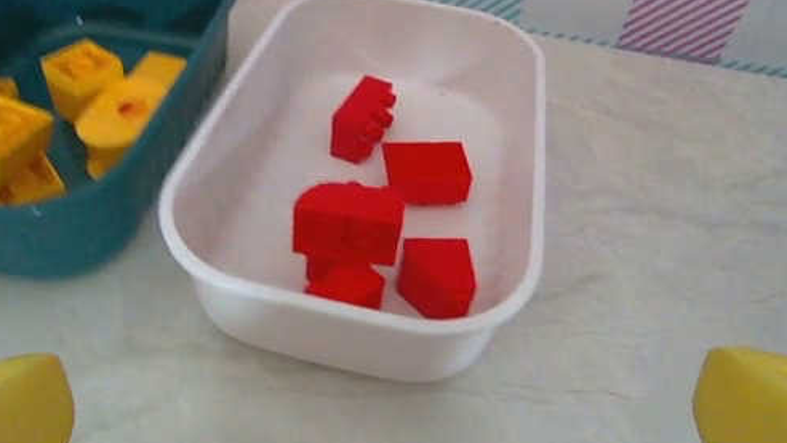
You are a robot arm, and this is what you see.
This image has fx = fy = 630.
Which of the white container at <466, 74> or the small yellow plastic brick at <82, 67> would a compact lightbox less easily hold for photographing?
=> the white container
Which of the small yellow plastic brick at <82, 67> or the white container at <466, 74> would be the wrong answer to 'which is smaller in real life?'
=> the white container
